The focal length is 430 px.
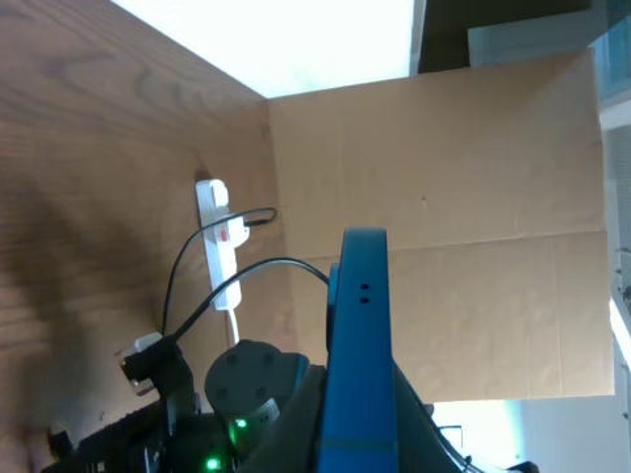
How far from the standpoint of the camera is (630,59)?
102.94 inches

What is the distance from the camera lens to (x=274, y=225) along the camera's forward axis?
1.03m

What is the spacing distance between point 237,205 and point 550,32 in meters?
0.82

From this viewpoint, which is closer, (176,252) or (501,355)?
(176,252)

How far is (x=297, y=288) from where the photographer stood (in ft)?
3.73

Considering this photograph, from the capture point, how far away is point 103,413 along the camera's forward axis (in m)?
0.44

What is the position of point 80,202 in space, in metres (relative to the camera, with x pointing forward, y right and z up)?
(0.442, -0.229, 0.033)

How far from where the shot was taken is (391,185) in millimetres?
1003

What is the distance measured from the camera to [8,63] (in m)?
0.38

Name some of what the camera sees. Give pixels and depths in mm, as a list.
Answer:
- cardboard wall (462, 197): 963 mm

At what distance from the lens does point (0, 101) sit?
1.210 feet

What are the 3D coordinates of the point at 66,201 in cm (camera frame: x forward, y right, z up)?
(42.4, -23.3, 3.3)

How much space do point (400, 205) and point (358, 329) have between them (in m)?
0.94

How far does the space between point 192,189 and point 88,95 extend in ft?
0.73

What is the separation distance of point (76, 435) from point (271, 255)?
62.1cm

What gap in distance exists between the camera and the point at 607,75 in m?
2.77

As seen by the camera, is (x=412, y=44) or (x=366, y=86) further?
(x=366, y=86)

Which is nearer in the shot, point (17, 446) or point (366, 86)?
point (17, 446)
